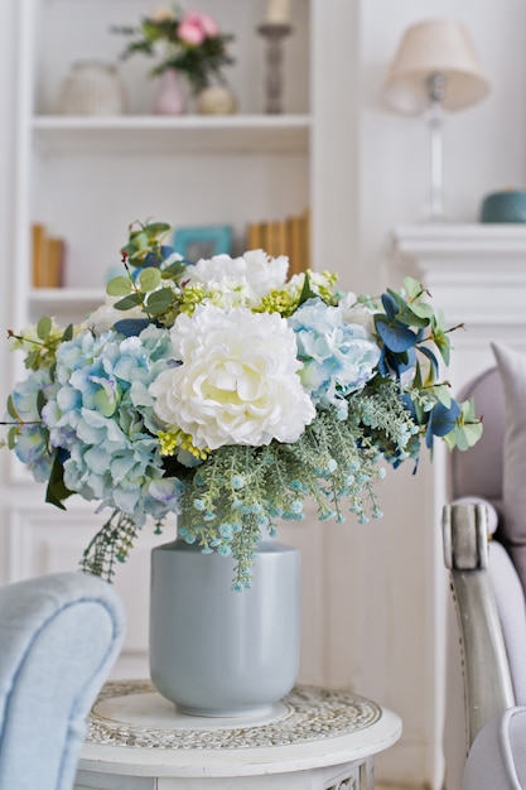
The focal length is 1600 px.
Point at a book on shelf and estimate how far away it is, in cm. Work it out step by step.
Position in the image: (47, 258)
Edges: (42, 224), (51, 287)
Size in the image = sqrt((51 - 42)^2 + (287 - 224)^2) = 64 px
Physical size ≈ 15.3 cm
Distance = focal length * physical size / size in the image = 1600 * 15.3 / 64 = 382.5 cm
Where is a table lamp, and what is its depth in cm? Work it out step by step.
Position in the image: (435, 85)
Edges: (433, 218), (435, 19)
Size in the image = sqrt((435 - 433)^2 + (218 - 19)^2) = 199 px
Physical size ≈ 43.7 cm
Distance = focal length * physical size / size in the image = 1600 * 43.7 / 199 = 351.4 cm
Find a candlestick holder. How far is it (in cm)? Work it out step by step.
Position in the image: (274, 63)
Edges: (274, 24), (274, 114)
Size in the image = 114 - 24 = 90 px
Physical size ≈ 21.8 cm
Distance = focal length * physical size / size in the image = 1600 * 21.8 / 90 = 387.6 cm
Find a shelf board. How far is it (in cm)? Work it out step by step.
Position in the image: (173, 133)
Edges: (34, 135), (309, 130)
Size in the image = sqrt((309 - 34)^2 + (135 - 130)^2) = 275 px
Physical size ≈ 66.4 cm
Distance = focal length * physical size / size in the image = 1600 * 66.4 / 275 = 386.3 cm
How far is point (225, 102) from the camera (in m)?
3.871
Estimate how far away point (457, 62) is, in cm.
347.5
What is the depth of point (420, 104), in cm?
358.3
